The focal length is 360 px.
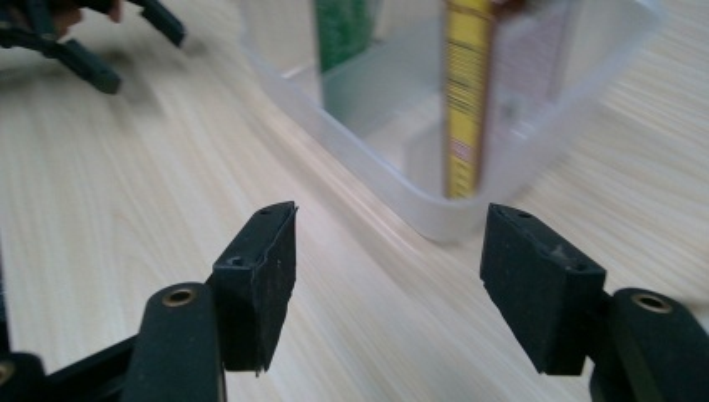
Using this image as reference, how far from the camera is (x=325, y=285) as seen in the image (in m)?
0.200

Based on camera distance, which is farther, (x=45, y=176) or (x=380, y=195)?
(x=45, y=176)

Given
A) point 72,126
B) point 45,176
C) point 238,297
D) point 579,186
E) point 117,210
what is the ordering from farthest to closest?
point 72,126, point 45,176, point 117,210, point 579,186, point 238,297

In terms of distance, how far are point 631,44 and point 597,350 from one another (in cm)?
16.8

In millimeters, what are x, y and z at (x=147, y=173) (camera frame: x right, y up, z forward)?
(-150, 20, 264)

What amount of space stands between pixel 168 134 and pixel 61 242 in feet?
0.344

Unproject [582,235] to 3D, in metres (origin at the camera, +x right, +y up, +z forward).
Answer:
(0.130, -0.020, 0.205)

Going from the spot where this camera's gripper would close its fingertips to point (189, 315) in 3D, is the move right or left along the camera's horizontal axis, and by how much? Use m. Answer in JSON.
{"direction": "left", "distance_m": 0.036}

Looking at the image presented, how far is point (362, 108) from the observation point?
24.9cm

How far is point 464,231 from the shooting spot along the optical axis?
0.198 m

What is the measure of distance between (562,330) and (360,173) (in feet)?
0.539

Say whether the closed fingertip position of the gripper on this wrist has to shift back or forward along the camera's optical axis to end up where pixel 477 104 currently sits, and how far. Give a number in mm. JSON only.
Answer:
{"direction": "forward", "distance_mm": 39}

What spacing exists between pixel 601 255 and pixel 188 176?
26.4 cm

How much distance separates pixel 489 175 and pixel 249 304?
0.459 ft

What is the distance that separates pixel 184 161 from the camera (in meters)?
0.267

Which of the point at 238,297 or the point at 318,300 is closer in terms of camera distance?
the point at 238,297

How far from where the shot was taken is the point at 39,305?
20.8 centimetres

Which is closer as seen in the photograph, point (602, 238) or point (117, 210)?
point (602, 238)

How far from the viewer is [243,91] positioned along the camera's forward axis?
31.2cm

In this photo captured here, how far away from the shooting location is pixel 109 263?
0.724ft

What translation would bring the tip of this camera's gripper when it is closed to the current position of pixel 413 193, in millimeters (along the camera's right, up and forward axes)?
(20, 10, 61)

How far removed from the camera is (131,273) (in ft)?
0.705

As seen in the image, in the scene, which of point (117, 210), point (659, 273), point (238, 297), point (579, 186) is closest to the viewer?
point (238, 297)

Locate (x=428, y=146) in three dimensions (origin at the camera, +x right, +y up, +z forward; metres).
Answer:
(0.052, 0.038, 0.253)

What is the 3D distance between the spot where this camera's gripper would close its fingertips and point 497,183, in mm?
92

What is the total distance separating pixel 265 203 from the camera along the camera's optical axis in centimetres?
23.7

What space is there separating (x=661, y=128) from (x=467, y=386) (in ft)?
0.738
